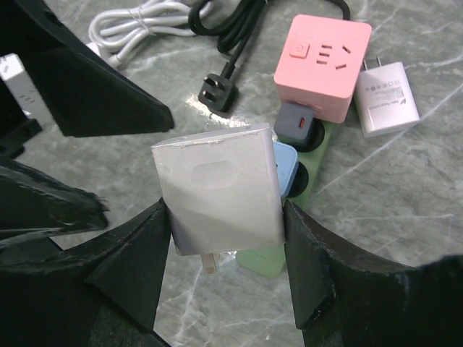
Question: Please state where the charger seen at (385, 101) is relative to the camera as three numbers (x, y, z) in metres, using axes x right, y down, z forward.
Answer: (0.134, -0.063, 0.254)

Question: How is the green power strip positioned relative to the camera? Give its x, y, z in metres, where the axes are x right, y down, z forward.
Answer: (0.027, 0.083, 0.261)

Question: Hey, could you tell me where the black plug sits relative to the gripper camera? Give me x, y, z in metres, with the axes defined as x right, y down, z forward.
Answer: (-0.019, -0.086, 0.306)

